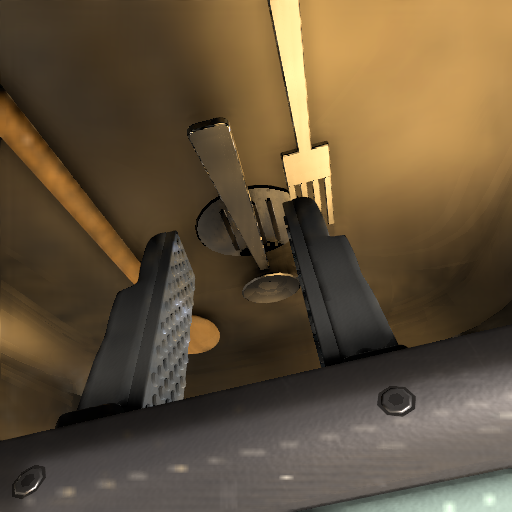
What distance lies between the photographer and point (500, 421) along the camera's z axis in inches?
2.05

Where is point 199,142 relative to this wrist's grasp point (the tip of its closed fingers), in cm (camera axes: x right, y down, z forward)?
(-1.2, -3.1, -0.7)

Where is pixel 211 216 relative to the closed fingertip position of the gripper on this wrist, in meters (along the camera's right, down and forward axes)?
(-0.016, -0.015, 0.079)

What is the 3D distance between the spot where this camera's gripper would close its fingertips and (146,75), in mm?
68

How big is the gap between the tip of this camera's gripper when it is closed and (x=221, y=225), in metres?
0.088

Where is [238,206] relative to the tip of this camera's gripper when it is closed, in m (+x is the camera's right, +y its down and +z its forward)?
(-0.001, -0.016, 0.037)

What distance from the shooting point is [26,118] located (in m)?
0.164

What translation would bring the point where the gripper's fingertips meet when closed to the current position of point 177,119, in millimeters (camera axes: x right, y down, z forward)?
(-25, -49, 27)

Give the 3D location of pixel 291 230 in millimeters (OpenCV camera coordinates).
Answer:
(10, -7, 129)

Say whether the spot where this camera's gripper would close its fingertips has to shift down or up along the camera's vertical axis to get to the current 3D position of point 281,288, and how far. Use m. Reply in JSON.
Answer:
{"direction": "down", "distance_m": 0.027}

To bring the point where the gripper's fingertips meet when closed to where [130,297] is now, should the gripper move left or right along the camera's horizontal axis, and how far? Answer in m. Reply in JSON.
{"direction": "left", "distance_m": 0.026}

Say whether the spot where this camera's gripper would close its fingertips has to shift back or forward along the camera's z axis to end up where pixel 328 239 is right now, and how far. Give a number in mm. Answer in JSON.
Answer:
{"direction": "back", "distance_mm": 34}

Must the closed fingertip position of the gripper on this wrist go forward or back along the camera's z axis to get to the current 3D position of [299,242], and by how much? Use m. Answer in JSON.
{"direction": "back", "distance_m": 0.030}

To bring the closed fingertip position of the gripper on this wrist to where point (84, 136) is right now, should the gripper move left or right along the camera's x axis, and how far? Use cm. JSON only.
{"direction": "left", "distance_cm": 6.1}

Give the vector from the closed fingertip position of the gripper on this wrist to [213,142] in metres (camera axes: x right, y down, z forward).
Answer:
(-0.007, -0.032, -0.006)

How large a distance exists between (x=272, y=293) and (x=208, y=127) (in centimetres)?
18.0

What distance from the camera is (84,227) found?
20.9 centimetres

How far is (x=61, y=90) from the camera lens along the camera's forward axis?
6.34 inches
